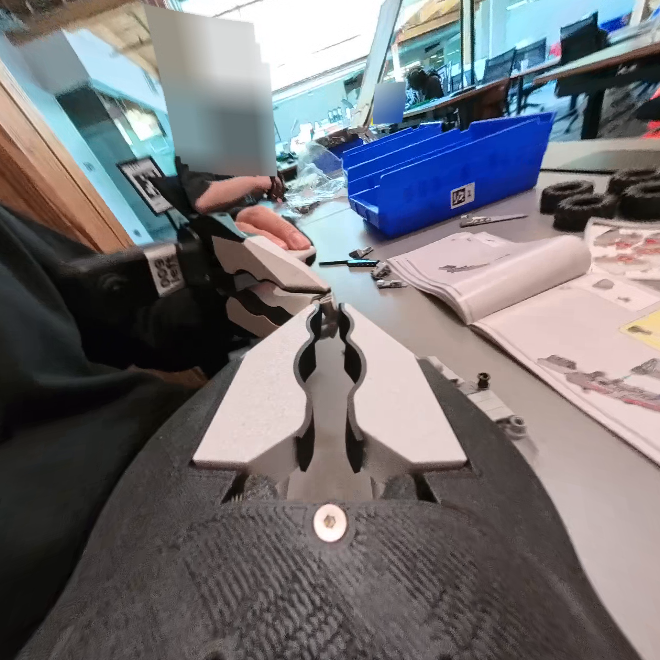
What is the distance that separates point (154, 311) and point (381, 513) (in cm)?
37.7

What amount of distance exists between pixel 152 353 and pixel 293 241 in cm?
27.1

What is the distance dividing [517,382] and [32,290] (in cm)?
39.7

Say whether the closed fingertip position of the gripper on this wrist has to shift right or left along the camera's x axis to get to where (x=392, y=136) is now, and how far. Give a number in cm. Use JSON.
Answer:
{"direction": "right", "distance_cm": 18.6}

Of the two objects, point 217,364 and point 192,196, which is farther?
point 192,196

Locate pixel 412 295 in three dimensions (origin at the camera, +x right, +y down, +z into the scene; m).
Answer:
(0.097, -0.040, 0.326)

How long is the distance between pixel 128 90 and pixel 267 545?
6.956 m

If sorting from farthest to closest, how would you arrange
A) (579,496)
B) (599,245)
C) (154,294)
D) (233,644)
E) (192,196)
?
(192,196), (599,245), (154,294), (579,496), (233,644)

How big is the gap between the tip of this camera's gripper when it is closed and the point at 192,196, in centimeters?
121.0

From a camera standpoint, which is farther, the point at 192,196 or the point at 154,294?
the point at 192,196

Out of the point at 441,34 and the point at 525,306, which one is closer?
the point at 525,306

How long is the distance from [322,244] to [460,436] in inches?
21.28

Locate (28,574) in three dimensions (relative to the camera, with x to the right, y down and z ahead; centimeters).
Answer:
(-14.6, 11.8, 13.4)

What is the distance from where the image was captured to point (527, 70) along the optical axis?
4021 mm

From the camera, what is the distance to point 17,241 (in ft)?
0.796

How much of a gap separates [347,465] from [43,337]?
25.6cm

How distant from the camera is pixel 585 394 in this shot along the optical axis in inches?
6.94

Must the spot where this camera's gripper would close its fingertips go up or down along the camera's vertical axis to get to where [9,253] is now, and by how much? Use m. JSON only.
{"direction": "up", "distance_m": 0.051}

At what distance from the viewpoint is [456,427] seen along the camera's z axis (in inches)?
2.81

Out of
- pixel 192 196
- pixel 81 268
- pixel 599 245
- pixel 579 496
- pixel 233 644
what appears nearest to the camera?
pixel 233 644

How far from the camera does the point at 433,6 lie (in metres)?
4.587

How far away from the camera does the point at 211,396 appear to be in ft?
0.262

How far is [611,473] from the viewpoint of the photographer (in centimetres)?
14.2

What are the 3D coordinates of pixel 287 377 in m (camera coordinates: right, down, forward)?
(-0.013, 0.015, 0.086)

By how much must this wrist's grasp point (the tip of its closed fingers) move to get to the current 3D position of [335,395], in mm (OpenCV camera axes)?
(5, 71, 85)

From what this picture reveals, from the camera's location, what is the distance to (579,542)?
126 mm

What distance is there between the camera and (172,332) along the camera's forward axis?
0.350 m
